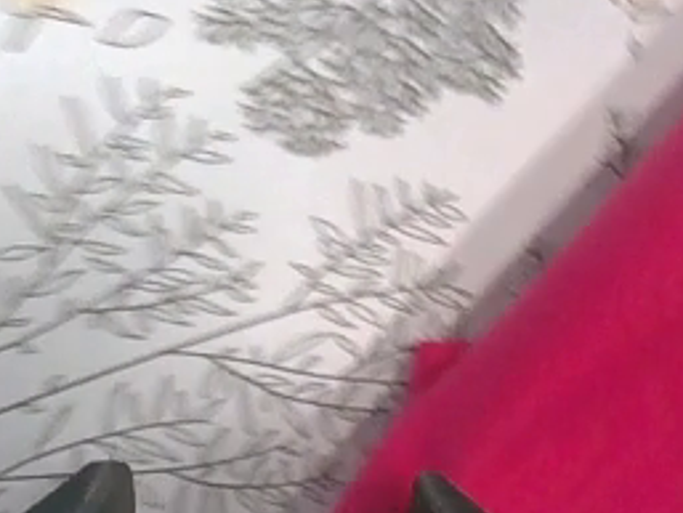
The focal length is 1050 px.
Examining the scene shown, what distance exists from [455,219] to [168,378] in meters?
0.05

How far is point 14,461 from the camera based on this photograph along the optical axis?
0.16 meters

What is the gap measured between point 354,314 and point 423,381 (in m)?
0.02

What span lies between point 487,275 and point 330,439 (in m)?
0.04

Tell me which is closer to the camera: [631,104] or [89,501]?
[89,501]

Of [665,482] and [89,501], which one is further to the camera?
[665,482]

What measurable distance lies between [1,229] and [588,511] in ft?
0.35

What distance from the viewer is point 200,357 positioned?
165 millimetres

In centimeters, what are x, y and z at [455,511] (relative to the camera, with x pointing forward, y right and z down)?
(12.0, 1.3, 3.0)

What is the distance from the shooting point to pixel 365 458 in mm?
172

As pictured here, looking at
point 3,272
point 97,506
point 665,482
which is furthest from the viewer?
point 665,482

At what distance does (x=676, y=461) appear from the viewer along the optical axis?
178 millimetres

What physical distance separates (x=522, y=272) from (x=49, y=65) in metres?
0.08

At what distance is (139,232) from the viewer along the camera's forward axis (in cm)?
16.3

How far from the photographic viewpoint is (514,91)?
17.9 centimetres

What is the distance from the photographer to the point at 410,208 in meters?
0.17

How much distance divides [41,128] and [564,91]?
0.283ft

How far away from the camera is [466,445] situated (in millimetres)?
166

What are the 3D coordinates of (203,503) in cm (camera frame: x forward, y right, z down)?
(16.5, -2.2, 4.0)

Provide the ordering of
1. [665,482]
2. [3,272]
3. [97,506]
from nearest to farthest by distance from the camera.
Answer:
[97,506] → [3,272] → [665,482]

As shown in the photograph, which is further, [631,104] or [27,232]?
[631,104]

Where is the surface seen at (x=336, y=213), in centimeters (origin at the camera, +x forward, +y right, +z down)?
(17.1, -0.1, -0.7)

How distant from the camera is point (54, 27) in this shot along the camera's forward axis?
0.16 metres
